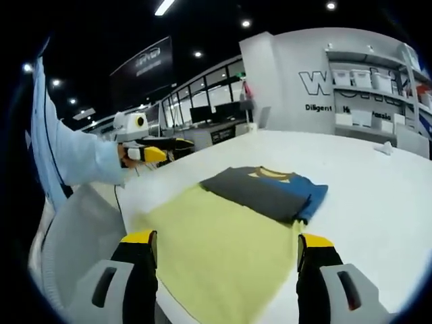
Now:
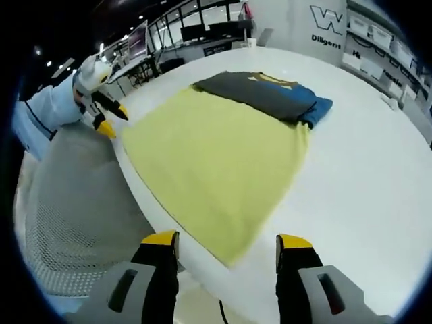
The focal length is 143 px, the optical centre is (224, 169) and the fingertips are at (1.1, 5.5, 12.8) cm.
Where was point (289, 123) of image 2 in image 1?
[285, 223]
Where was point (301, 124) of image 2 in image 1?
[297, 222]
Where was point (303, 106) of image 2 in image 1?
[299, 202]
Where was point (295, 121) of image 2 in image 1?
[291, 220]
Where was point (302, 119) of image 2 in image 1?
[297, 218]
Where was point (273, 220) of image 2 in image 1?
[267, 311]
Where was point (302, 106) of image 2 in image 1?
[297, 203]
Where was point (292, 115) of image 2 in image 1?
[288, 215]
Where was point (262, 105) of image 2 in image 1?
[261, 207]
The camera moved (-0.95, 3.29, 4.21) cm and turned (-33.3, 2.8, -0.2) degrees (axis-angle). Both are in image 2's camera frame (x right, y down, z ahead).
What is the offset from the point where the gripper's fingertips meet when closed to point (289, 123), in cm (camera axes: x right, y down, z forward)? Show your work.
In image 1: (285, 223)
Lens distortion: large, but it mostly cancels out here
With the camera's turn undone = (285, 223) rotated by (33.3, -2.8, 0.2) degrees = (274, 137)
Parallax in x = 274 - 289 = -15 px
Pixels from centre = 274 - 224 = 50 px
Depth = (focal length · move right - pixels from centre · move ahead) / parallax = (143 · (-0.95) - 50 · 4.21) / (-15) = (-135.85 - 210.5) / (-15) = -346.35 / (-15) = 23.1 cm
Right of the camera ≈ 11.7 cm
Down from the camera ≈ -8.3 cm
From the fingertips = (right, down, depth) - fingertips = (11.7, -8.3, 23.1) - (1.1, 5.5, 12.8) = (10.6, -13.8, 10.3) cm
Is that point where the fingertips would close? no
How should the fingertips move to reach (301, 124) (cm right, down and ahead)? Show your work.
In image 1: (297, 222)
Lens distortion: too large to triangulate
Depth by eye ≈ 21.4 cm
Right of the camera ≈ 13.3 cm
Down from the camera ≈ -7.8 cm
From the fingertips = (right, down, depth) - fingertips = (13.3, -7.8, 21.4) - (1.1, 5.5, 12.8) = (12.2, -13.3, 8.6) cm
Is that point where the fingertips would close? no
